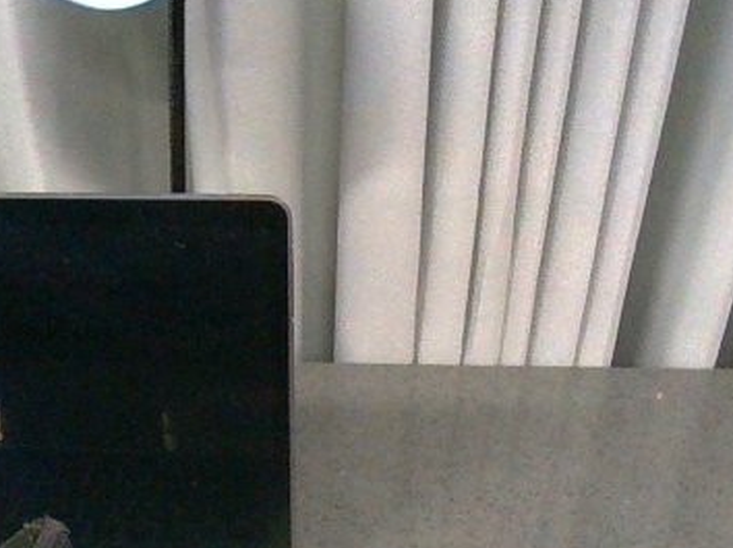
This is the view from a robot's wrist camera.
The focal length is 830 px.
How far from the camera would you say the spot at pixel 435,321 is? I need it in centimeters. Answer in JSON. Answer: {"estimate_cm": 62.4}
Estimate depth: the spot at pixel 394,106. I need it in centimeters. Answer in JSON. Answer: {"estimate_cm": 53.8}
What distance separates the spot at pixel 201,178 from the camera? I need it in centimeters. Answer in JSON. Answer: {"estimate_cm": 55.8}
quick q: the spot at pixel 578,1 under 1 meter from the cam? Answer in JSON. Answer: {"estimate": true}
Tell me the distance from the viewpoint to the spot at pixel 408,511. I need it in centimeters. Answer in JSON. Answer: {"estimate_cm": 48.3}
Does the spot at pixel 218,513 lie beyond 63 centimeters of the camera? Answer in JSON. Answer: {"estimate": false}
